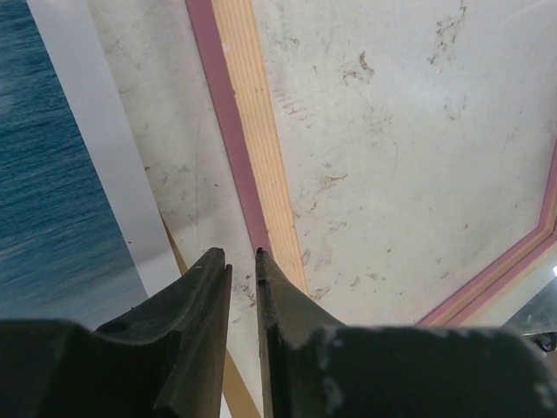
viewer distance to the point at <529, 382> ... 31 mm.
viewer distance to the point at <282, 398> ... 56 mm.
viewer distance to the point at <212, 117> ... 157 mm.
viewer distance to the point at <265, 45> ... 160 mm.
